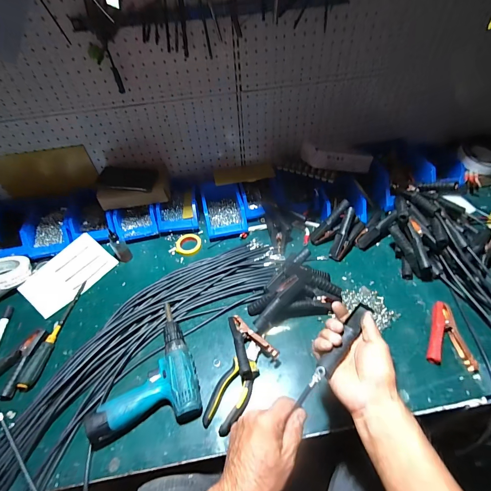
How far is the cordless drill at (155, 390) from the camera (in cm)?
56.7
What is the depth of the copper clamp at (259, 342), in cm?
59.5
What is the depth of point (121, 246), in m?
0.739
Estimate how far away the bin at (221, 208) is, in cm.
84.2
